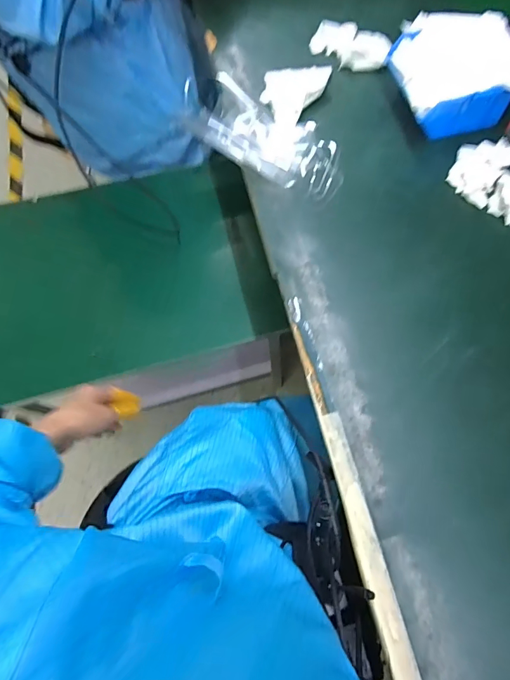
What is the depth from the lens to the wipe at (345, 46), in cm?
55.2
